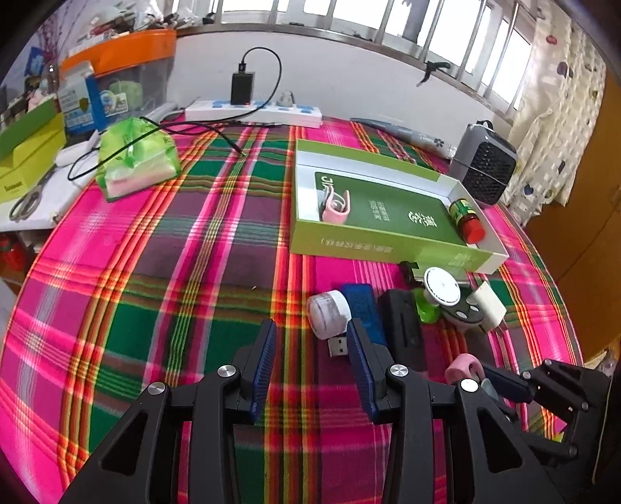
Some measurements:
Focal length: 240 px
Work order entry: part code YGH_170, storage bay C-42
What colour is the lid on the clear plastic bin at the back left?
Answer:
Orange
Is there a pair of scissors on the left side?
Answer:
Yes, there is
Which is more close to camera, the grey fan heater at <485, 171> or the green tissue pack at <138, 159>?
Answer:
green tissue pack
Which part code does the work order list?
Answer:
YGH_170
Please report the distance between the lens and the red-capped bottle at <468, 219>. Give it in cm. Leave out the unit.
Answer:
23.8
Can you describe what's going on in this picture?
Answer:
A black two-fingered gripper reaches over a table with a bright plaid cloth, where small items sit near an open box, with a power strip and a barred window behind.
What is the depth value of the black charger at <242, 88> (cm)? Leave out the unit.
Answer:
32.8
